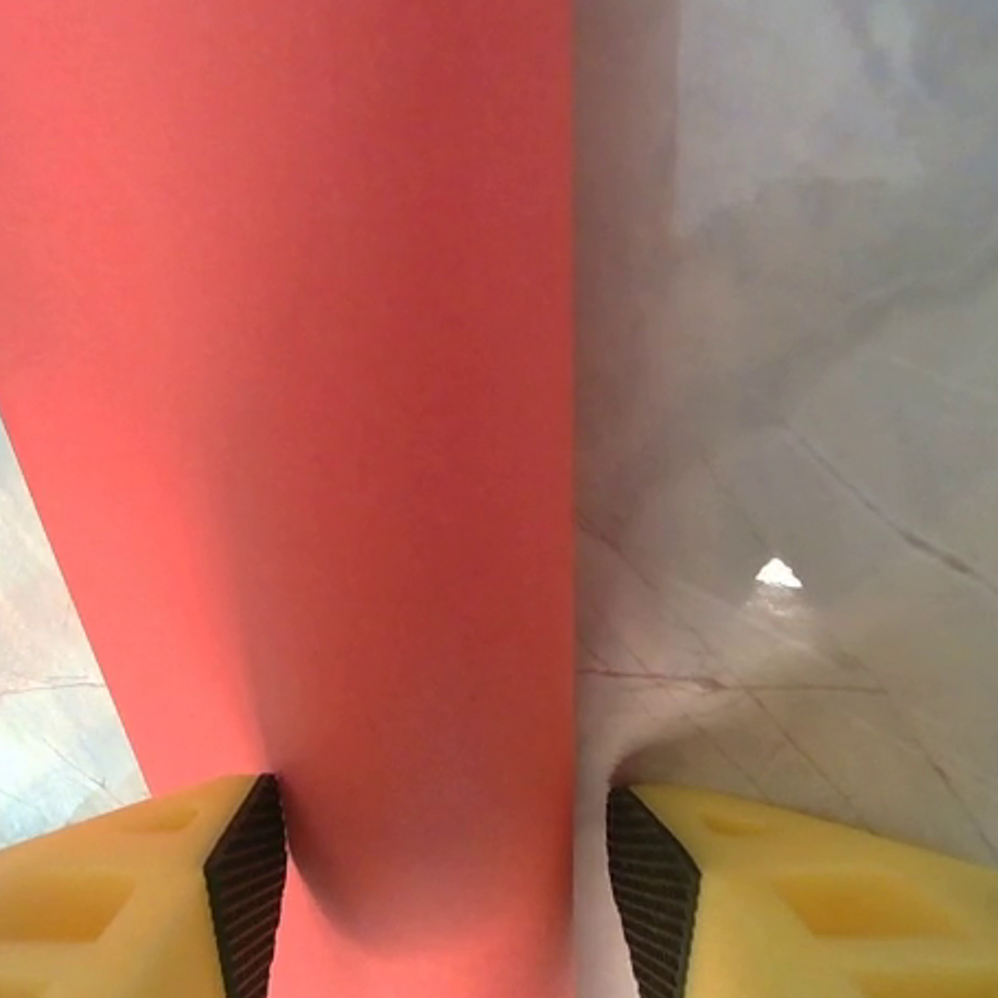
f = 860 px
the creased red sheet at pixel (246, 209) vertical misalignment, end effector frame:
6.2 centimeters up
the creased red sheet at pixel (246, 209) along-axis offset from the fingertips:
0.5 centimeters
left/right shift for the creased red sheet at pixel (246, 209):
1.7 centimeters to the left
